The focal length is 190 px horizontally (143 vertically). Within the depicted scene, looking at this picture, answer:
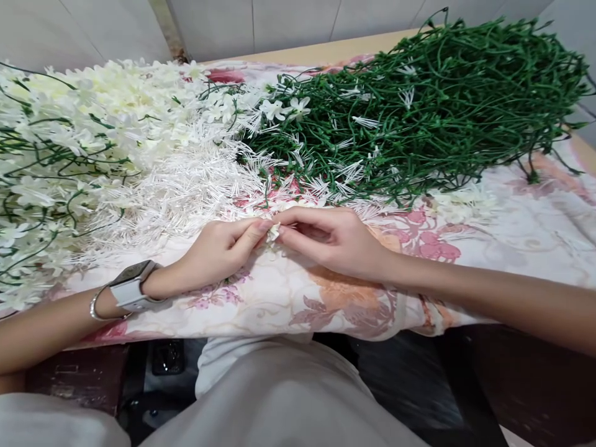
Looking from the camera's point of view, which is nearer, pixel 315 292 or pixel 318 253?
pixel 318 253

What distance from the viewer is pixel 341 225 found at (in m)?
0.17

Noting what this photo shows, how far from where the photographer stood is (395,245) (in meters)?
0.24

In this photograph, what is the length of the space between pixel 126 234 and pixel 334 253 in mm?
224

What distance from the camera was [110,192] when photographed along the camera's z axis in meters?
0.15

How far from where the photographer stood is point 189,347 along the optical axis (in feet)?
1.49

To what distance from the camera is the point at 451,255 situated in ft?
0.83

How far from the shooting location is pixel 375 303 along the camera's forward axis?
216 mm

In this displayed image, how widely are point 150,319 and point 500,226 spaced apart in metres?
0.39

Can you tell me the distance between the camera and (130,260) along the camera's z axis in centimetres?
18.5

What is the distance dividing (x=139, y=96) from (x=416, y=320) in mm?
502

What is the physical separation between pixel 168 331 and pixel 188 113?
1.099 feet

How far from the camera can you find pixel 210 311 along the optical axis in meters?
0.18

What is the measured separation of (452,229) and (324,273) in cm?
15.2

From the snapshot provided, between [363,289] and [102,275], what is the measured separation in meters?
0.29

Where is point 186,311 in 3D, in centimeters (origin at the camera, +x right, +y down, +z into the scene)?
(-11.4, 12.2, 17.8)

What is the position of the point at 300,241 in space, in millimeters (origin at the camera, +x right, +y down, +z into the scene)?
(0, 20, 170)

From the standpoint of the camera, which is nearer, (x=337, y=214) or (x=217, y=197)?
(x=337, y=214)

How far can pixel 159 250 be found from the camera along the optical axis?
195 millimetres

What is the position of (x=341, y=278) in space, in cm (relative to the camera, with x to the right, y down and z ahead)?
(4.1, 7.5, 22.0)
